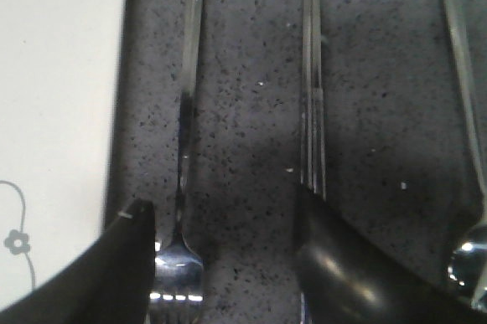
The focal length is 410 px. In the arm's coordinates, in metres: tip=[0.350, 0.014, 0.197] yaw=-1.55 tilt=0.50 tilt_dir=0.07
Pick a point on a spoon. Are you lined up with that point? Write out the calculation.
Spoon: at (468, 270)
Going straight down, the gripper lands at: (233, 208)
Gap right in the picture ~ 0.105 m
Gap up in the picture ~ -0.029 m
Picture right, in the arm's axes = (cos(yaw), sin(yaw)) = (cos(-1.55), sin(-1.55)) = (0.021, -1.000)
Picture up, in the arm's axes = (-sin(yaw), cos(yaw)) = (1.000, 0.021)
Move = gap right * picture right + gap up * picture up = 0.105 * (0.021, -1.000) + (-0.029) * (1.000, 0.021) = (-0.027, -0.106) m
Goal = tip + move = (0.350, 0.014) + (-0.027, -0.106) = (0.323, -0.092) m
Distance to move = sqrt((-0.027)**2 + (-0.106)**2) = 0.109 m
Lined up (within 0.02 m)? 0.109 >= 0.02, so no
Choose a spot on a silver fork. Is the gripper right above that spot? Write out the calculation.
Silver fork: at (177, 288)
Going straight down, the gripper lands at: (233, 208)
Gap right in the picture ~ -0.026 m
Gap up in the picture ~ -0.033 m
Picture right, in the arm's axes = (cos(yaw), sin(yaw)) = (cos(-1.55), sin(-1.55)) = (0.021, -1.000)
Picture up, in the arm's axes = (-sin(yaw), cos(yaw)) = (1.000, 0.021)
Move = gap right * picture right + gap up * picture up = -0.026 * (0.021, -1.000) + (-0.033) * (1.000, 0.021) = (-0.034, 0.025) m
Goal = tip + move = (0.350, 0.014) + (-0.034, 0.025) = (0.316, 0.039) m
Distance to move = sqrt((-0.034)**2 + 0.025**2) = 0.042 m
Lined up (within 0.02 m)? 0.042 >= 0.02, so no
